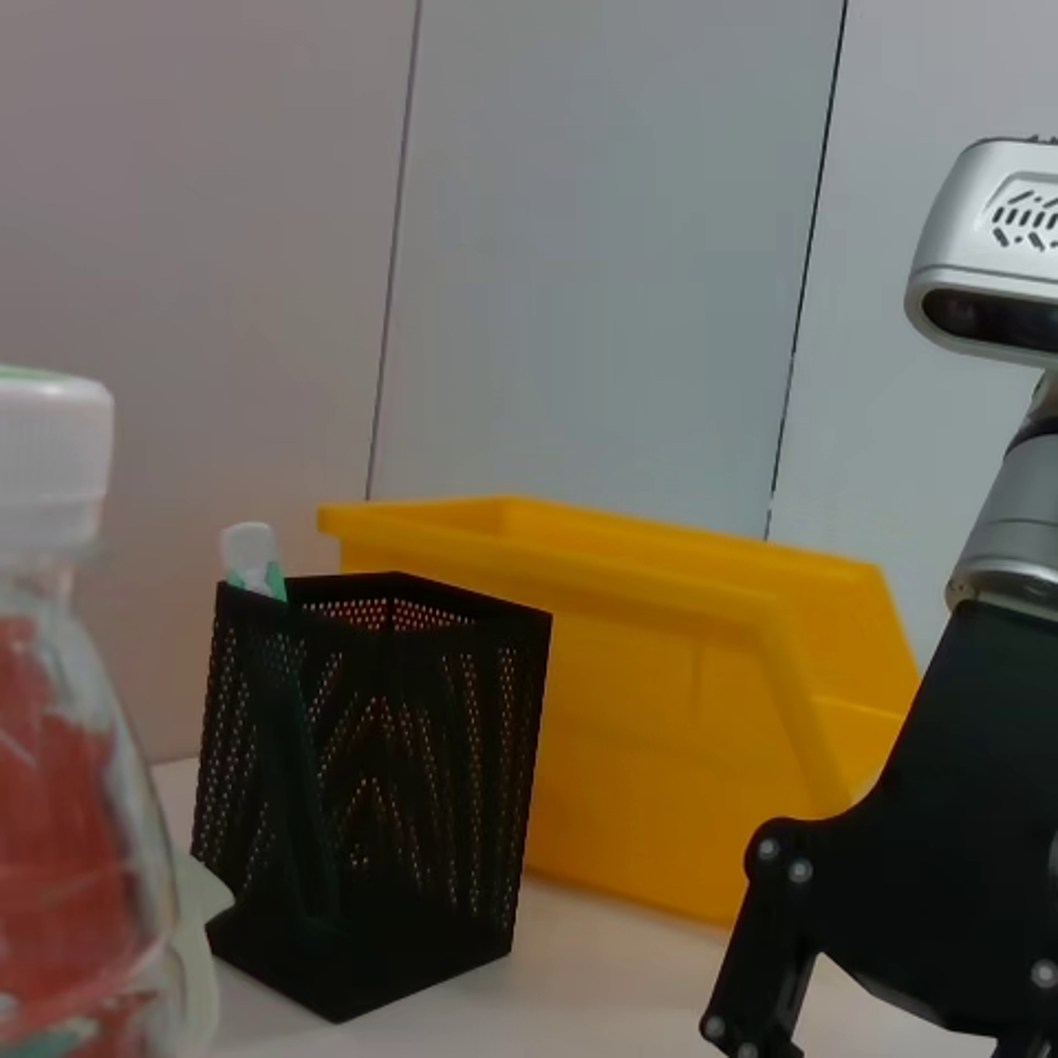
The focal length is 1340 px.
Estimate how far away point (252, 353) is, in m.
0.56
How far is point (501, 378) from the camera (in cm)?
69.9
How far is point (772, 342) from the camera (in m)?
0.94
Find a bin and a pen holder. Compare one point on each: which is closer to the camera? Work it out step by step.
Bin: pixel (706, 706), depth ≈ 45.6 cm
Pen holder: pixel (364, 781), depth ≈ 36.6 cm
Compare the depths: 36.6 < 45.6
Answer: pen holder
